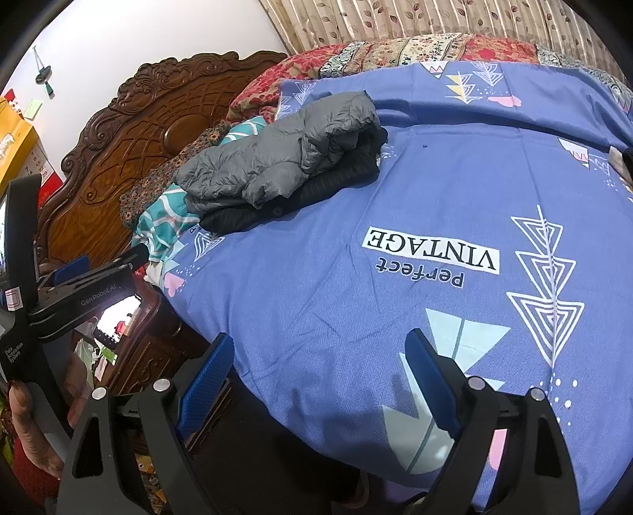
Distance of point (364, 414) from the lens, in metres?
I'd say 0.177 metres.

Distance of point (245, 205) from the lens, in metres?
I'd say 0.452 metres.

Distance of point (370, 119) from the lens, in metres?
I'd say 0.351 metres.

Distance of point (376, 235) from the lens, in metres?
I'd say 0.297 metres.

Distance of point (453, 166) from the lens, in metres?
I'd say 0.331 metres.

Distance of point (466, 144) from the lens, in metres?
I'd say 0.355 metres.

